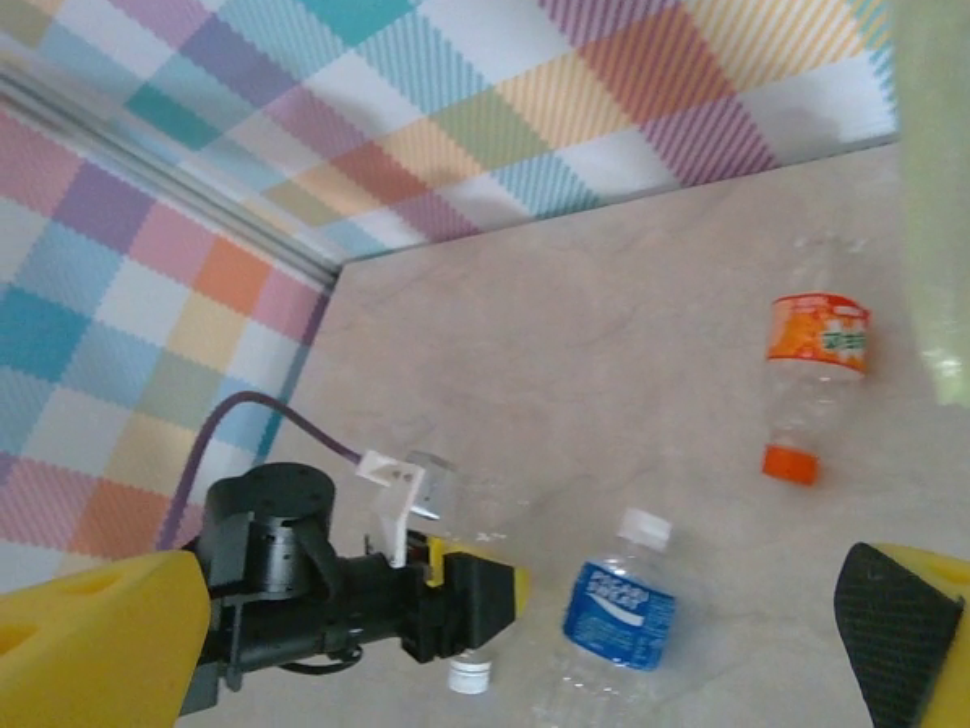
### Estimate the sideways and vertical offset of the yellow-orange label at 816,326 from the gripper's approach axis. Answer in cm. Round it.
18 cm right, then 8 cm down

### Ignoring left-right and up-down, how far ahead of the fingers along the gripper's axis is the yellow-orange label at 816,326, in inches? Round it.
About 11 in

